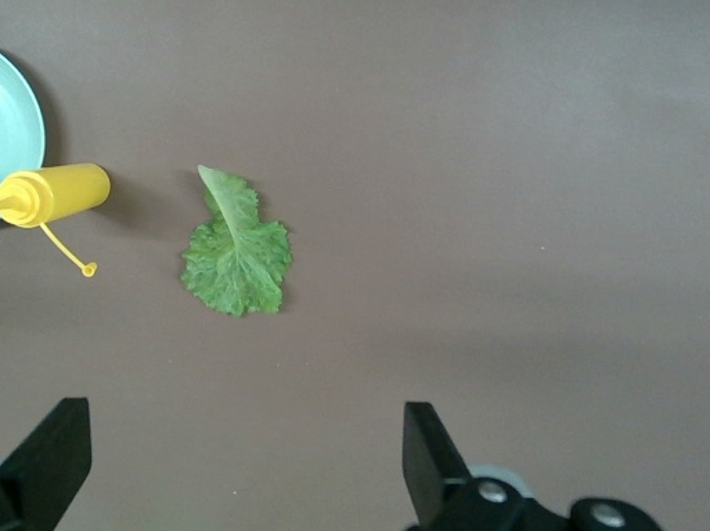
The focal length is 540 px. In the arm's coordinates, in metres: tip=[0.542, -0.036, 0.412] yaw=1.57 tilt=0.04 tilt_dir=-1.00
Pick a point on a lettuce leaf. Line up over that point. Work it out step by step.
Lettuce leaf: at (237, 246)
Spot straight below the gripper: (286, 221)
Gap right in the picture ≈ -0.052 m
Gap up in the picture ≈ -0.023 m
Picture right, in the arm's axes = (cos(yaw), sin(yaw)) = (cos(1.57), sin(1.57)) = (0.001, 1.000)
Picture up, in the arm's axes = (-sin(yaw), cos(yaw)) = (-1.000, 0.001)
Move = gap right · picture right + gap up · picture up = -0.052 · (0.001, 1.000) + (-0.023) · (-1.000, 0.001) = (0.023, -0.052) m
New position = tip + move = (0.542, -0.036) + (0.023, -0.052) = (0.565, -0.088) m
Distance to move = √(0.023² + (-0.052)²) = 0.057 m
Lined up to begin with (within 0.02 m)? 0.057 ≥ 0.02, so no
